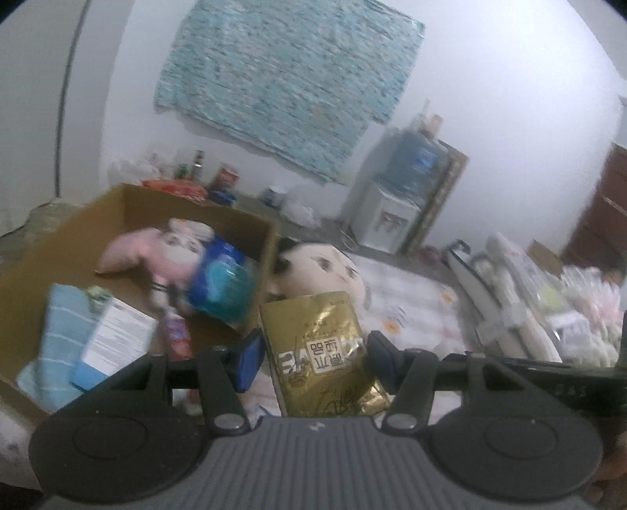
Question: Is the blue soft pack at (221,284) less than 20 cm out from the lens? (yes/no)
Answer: No.

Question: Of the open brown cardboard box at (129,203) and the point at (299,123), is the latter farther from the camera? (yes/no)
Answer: Yes.

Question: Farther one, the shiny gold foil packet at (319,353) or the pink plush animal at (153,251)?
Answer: pink plush animal

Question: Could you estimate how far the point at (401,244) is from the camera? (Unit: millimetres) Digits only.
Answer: 1787

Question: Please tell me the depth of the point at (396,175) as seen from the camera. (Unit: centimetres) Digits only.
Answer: 152.8

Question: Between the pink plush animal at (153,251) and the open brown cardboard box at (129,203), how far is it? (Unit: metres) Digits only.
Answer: 0.140

